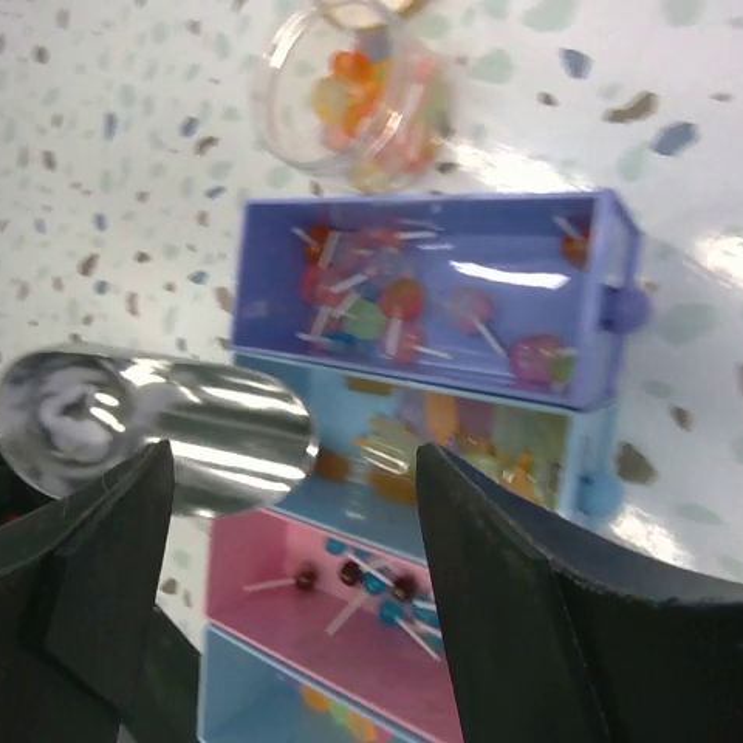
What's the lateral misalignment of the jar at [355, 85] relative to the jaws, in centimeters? 3.0 cm right
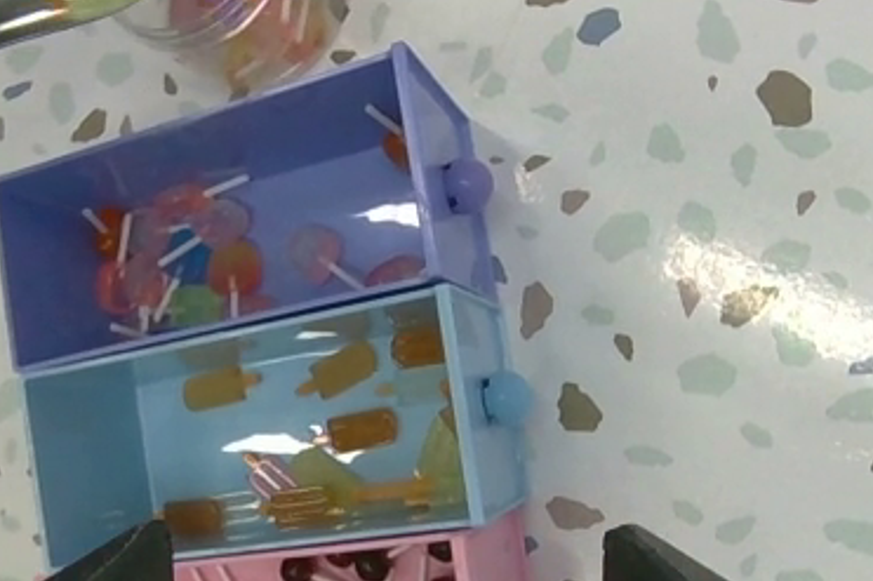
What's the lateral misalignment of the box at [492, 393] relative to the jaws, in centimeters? 3.4 cm right
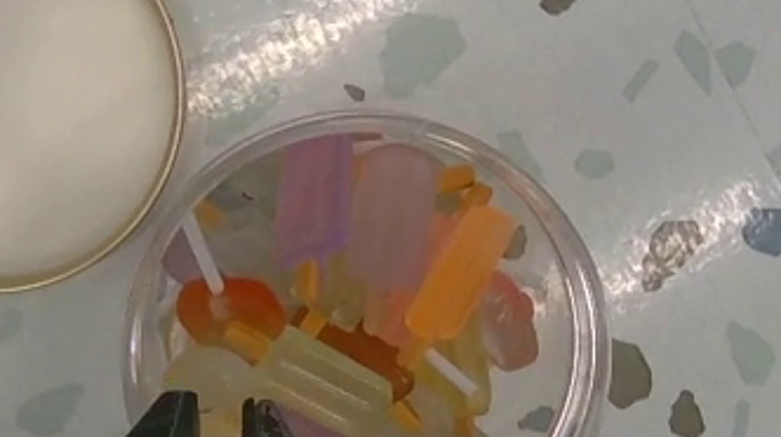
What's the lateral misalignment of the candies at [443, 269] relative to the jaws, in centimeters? 4.1 cm right
